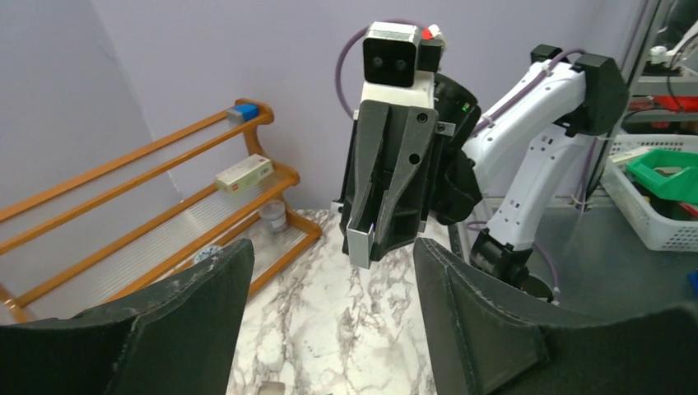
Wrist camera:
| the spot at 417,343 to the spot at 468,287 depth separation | 51cm |
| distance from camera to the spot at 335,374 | 57cm |
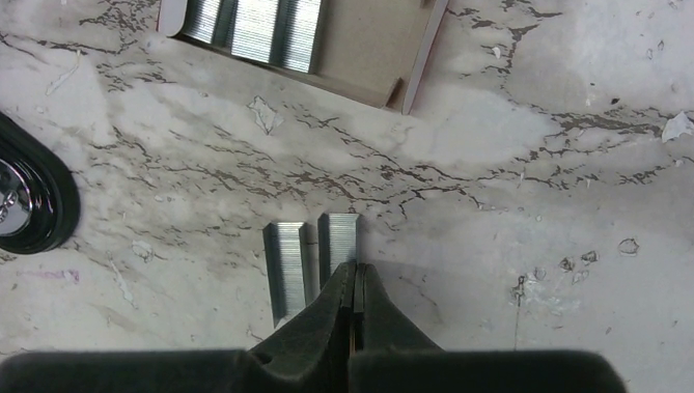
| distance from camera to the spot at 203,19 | 13cm |
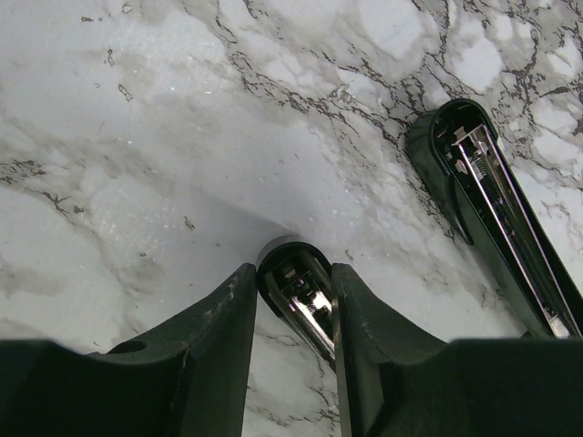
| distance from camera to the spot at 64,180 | 15cm |
